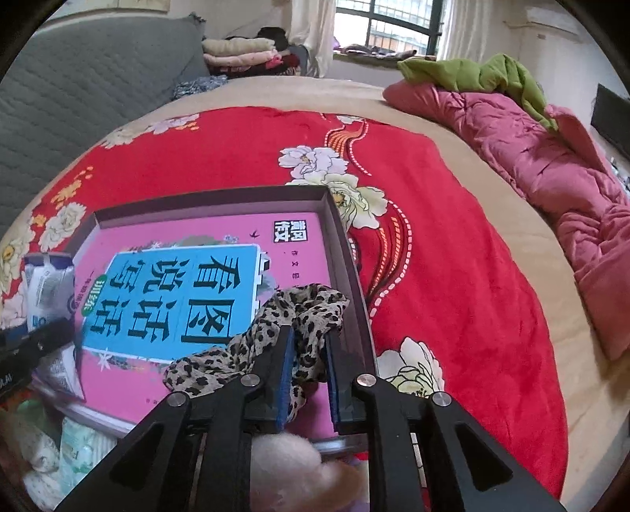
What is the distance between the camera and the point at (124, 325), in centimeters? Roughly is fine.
Roughly 14 centimeters from the viewpoint.
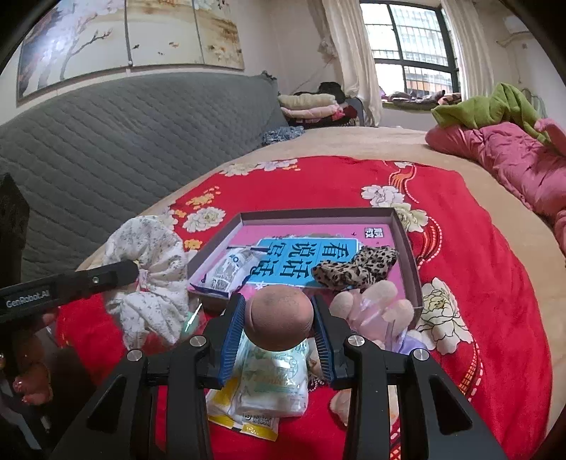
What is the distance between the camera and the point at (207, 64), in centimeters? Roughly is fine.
Roughly 108 centimeters from the viewpoint.
